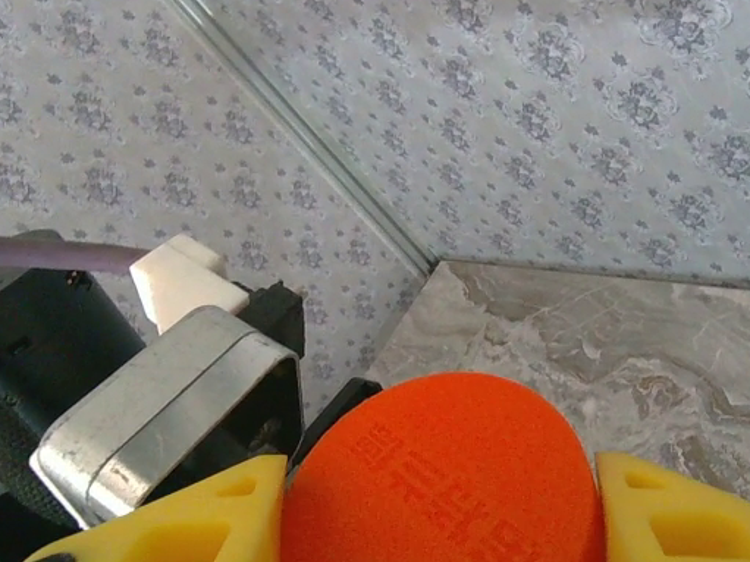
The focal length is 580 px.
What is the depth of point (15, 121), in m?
0.618
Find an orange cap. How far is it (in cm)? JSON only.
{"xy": [446, 505], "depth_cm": 8.5}
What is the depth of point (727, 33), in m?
0.389
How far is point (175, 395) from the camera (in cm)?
9.9
